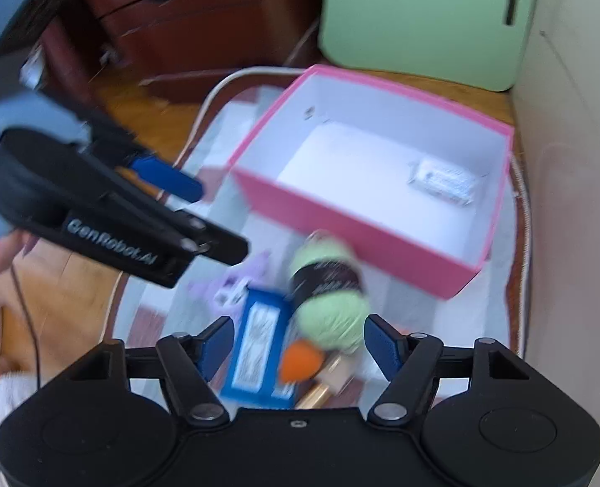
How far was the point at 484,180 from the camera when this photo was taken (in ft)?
1.17

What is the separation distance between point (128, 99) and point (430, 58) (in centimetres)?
69.9

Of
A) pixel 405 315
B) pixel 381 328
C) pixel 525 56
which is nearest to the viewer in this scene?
pixel 381 328

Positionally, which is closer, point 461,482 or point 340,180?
point 461,482

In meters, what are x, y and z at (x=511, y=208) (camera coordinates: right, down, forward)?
(0.287, -0.049, 0.347)

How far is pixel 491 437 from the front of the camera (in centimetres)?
4.2

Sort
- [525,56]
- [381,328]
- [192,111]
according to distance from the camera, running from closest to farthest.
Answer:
[381,328]
[525,56]
[192,111]

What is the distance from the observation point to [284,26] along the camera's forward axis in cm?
39.3

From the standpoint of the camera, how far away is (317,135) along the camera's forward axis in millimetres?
447

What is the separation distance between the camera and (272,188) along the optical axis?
0.998ft

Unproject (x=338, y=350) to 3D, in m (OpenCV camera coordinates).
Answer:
(0.037, 0.101, 0.281)

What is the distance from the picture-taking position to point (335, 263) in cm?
28.5

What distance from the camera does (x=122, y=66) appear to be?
768mm

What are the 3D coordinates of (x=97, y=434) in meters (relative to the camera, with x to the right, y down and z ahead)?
(-0.039, 0.036, 0.041)

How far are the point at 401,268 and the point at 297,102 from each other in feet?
0.82

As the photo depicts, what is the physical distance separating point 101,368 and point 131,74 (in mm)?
944

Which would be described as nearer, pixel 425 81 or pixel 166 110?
pixel 425 81

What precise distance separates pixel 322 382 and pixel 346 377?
0.078ft

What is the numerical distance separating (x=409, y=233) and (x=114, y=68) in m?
1.03

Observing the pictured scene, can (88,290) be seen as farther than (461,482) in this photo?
Yes

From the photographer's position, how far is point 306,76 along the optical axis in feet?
1.21

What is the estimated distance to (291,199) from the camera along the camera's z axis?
0.30 metres

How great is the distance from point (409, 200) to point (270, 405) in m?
0.29
